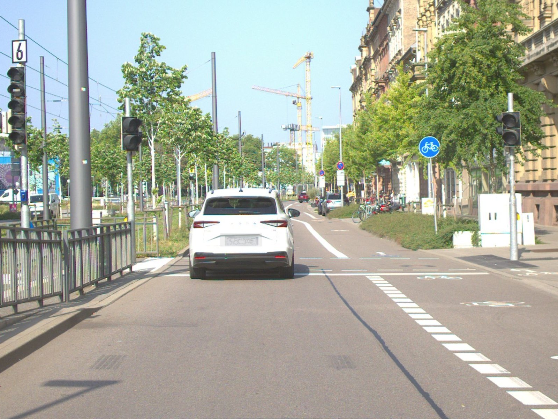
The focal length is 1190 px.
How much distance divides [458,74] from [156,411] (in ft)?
88.9

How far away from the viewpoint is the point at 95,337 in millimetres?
12222

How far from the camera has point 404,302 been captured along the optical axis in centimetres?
1592

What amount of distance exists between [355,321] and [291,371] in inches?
150

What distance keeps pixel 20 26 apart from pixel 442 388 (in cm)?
1357

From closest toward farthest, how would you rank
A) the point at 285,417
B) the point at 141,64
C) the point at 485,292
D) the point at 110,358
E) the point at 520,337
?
the point at 285,417 → the point at 110,358 → the point at 520,337 → the point at 485,292 → the point at 141,64

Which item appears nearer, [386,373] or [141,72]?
[386,373]

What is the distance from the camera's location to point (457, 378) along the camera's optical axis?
31.3 feet

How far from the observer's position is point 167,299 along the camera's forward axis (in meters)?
16.5

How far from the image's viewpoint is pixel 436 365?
34.0ft

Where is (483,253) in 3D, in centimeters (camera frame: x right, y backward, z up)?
(488, -2847, -104)

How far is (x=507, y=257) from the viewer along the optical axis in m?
26.6

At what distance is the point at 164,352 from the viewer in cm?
1104

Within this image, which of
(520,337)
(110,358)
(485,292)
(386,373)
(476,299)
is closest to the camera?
(386,373)

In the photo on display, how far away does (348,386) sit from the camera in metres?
9.07

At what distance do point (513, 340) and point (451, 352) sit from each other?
123cm

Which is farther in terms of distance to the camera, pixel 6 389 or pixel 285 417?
pixel 6 389

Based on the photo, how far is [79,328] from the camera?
42.6 feet

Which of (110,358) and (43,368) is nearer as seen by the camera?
(43,368)

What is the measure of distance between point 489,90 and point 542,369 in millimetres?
24870

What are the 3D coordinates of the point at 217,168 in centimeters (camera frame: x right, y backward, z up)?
(-339, -6538, 222)

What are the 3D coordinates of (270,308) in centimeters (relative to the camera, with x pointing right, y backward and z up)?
(-11, -1521, -125)

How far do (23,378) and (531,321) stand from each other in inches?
254
